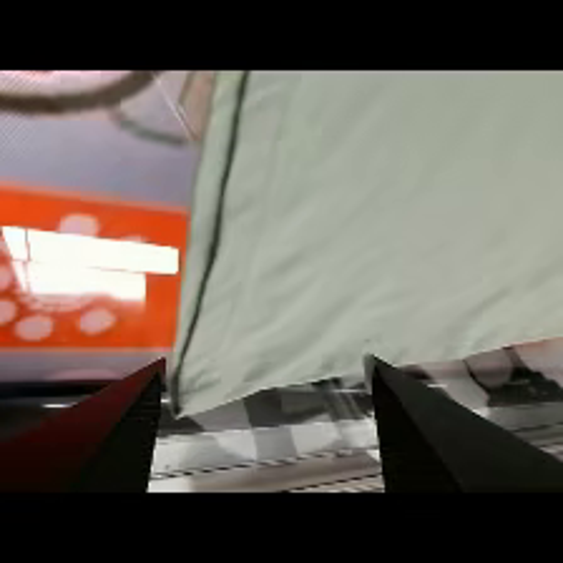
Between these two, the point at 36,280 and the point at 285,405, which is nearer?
the point at 36,280

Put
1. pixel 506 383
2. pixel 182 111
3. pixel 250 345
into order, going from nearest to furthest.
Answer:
pixel 182 111
pixel 250 345
pixel 506 383

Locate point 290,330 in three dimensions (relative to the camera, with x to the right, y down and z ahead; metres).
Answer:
(0.014, 0.020, 0.306)

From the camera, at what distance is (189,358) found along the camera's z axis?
0.949 ft

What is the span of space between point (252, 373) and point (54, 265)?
0.130m

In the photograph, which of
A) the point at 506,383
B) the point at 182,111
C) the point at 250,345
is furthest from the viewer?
the point at 506,383

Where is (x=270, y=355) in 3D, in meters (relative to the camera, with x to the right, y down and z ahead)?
(0.004, 0.034, 0.315)

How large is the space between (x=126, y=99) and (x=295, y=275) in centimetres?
12.0

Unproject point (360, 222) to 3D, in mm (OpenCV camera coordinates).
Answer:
(44, -31, 269)

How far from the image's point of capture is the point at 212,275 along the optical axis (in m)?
0.257

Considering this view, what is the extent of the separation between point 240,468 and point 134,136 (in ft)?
0.734

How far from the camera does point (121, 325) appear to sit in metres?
0.259

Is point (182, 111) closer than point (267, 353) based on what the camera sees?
Yes

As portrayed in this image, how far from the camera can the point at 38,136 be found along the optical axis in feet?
0.604

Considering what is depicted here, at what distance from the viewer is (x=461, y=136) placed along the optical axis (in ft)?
0.829

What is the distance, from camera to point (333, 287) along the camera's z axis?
29.5cm

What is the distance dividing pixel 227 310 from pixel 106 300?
5.6 centimetres

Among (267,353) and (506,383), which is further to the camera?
(506,383)

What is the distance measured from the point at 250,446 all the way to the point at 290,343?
70 mm

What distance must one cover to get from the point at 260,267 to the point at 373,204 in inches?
2.22

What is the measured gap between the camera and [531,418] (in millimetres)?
501

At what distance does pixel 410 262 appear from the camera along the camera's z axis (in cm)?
30.5

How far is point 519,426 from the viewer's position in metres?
0.505
